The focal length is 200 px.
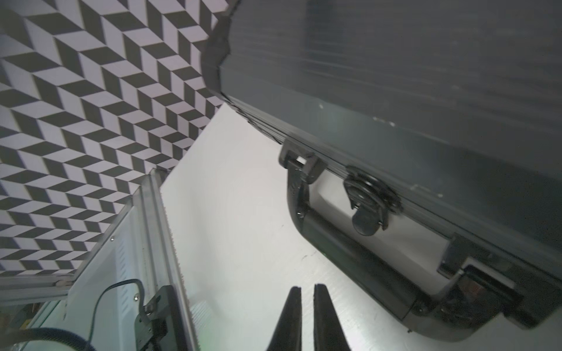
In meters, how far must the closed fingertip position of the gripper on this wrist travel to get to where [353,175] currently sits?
0.060

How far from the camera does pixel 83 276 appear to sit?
0.383m

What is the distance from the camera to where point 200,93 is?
33.3 cm

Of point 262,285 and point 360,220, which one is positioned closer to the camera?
point 360,220

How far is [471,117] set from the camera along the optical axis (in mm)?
57

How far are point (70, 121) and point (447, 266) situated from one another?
43.3 centimetres

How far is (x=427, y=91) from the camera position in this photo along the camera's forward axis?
6.4cm

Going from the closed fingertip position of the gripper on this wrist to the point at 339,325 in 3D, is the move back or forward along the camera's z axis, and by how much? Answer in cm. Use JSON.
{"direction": "back", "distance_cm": 2.5}

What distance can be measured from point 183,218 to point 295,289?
251 mm

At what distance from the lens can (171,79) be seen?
1.002 feet

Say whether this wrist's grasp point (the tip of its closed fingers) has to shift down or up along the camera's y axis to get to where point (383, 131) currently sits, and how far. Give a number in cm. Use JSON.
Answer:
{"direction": "up", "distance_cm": 6.7}

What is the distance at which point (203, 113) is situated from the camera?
1.155ft

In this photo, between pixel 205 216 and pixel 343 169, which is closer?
pixel 343 169

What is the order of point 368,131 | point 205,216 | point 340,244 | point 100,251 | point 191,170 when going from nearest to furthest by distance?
point 368,131, point 340,244, point 205,216, point 191,170, point 100,251

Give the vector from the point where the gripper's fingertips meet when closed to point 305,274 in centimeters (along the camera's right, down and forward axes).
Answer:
(1.2, 2.6, 7.7)

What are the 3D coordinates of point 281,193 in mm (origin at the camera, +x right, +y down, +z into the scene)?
(-5, 14, 211)

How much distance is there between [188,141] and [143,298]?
0.236m

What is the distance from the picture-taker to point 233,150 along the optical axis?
0.276 m

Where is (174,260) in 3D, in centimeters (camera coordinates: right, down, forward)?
(-14.7, 10.0, 26.0)

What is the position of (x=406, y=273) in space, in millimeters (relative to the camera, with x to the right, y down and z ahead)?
(81, 59, 133)

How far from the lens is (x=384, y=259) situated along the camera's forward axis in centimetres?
14.2

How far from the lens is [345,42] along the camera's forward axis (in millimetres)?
87

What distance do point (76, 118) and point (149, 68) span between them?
4.66 inches

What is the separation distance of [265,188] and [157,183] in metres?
0.238

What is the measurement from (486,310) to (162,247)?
13.10 inches

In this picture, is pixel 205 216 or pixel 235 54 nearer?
pixel 235 54

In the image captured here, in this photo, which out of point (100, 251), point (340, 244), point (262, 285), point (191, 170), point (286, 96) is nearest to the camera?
point (286, 96)
